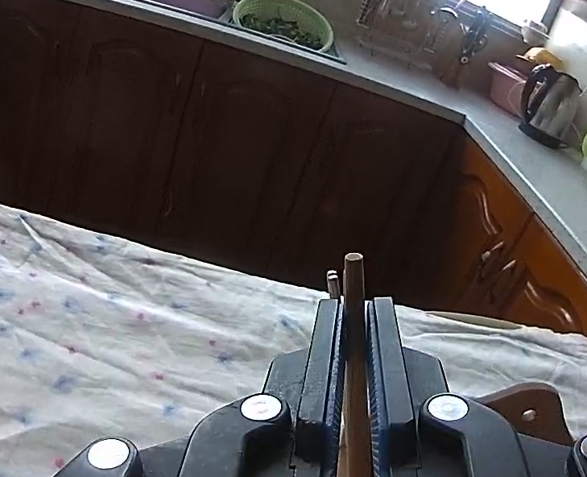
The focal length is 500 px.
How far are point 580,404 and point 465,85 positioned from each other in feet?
4.574

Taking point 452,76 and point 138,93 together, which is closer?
point 138,93

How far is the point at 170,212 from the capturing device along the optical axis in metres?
1.401

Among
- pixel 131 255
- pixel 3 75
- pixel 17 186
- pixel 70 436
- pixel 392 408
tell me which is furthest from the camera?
pixel 17 186

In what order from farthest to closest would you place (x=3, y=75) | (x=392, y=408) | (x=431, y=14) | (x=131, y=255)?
(x=431, y=14) > (x=3, y=75) > (x=131, y=255) > (x=392, y=408)

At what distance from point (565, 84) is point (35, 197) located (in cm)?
162.2

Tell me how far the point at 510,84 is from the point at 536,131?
0.237 meters

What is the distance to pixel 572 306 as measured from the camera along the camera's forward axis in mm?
729

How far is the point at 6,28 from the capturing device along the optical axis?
3.538 ft

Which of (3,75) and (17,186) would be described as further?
(17,186)

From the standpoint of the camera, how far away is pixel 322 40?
1375mm

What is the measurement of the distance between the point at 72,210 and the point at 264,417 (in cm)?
147.5

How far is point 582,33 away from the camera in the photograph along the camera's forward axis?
1564mm

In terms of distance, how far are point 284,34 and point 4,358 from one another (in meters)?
1.268

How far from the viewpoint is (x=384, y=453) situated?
7.6cm

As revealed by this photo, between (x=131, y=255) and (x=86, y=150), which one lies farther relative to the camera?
(x=86, y=150)

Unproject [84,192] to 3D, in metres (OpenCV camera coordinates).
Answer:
(-0.612, -0.120, 1.363)

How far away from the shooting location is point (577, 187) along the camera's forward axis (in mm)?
1037

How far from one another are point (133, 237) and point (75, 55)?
1.831 ft

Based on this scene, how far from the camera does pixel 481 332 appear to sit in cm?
52.2

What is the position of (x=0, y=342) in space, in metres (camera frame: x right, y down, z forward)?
(-0.219, 0.082, 0.319)

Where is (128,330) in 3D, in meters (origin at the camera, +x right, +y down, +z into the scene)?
(-0.133, 0.075, 0.380)

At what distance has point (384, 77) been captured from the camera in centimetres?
127.2
